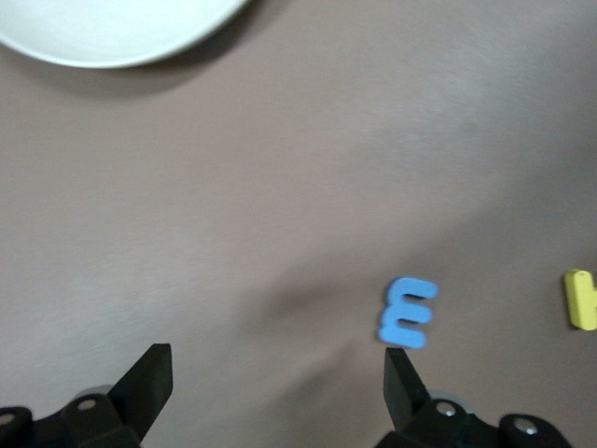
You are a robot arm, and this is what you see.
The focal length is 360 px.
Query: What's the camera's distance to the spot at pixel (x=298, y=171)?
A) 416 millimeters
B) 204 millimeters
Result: B
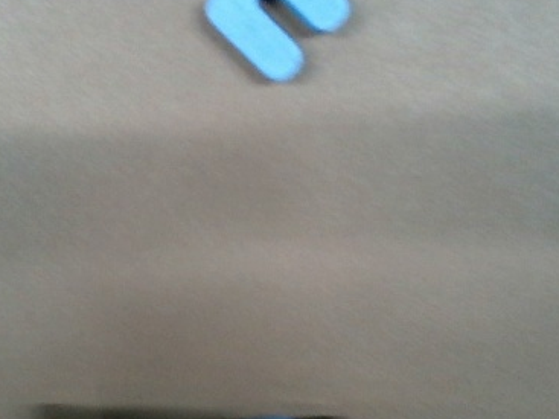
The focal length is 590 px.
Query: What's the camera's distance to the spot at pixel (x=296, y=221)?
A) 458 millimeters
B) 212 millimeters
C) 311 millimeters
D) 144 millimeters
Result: D
